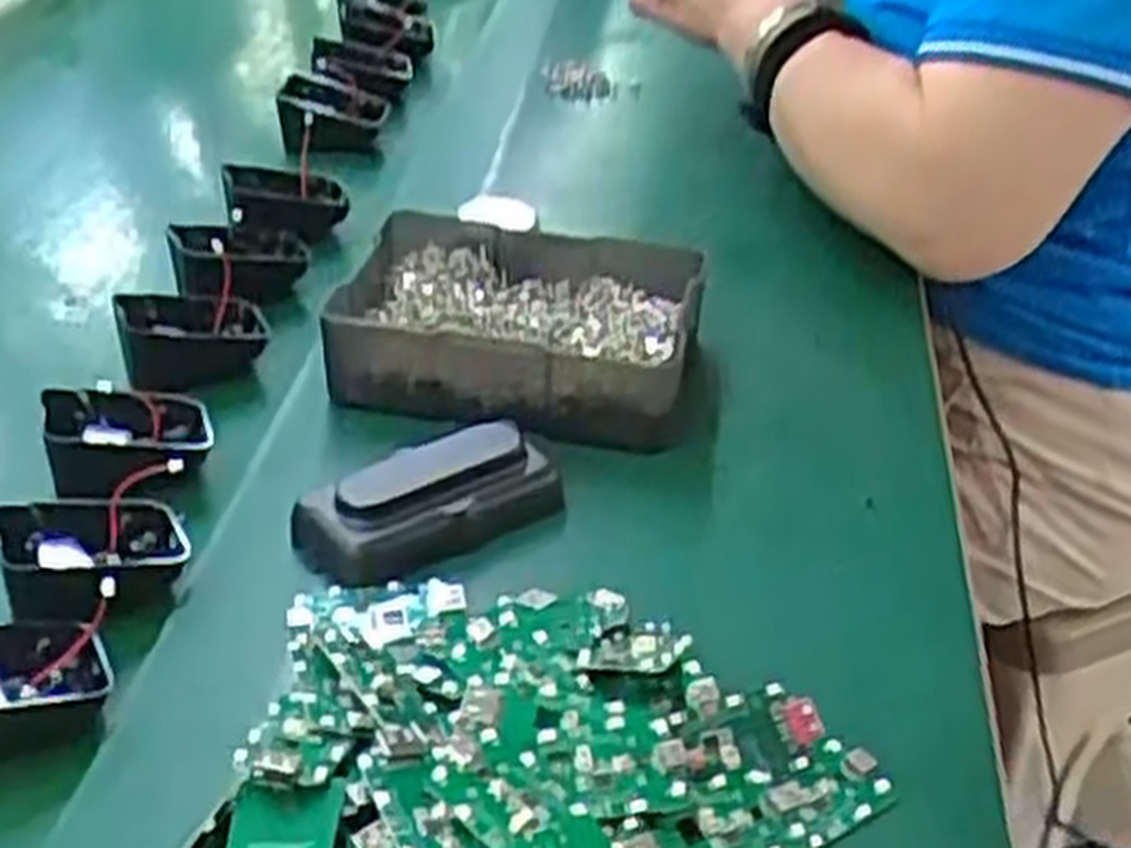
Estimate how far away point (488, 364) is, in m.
0.62
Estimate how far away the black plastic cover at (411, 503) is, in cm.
54.2
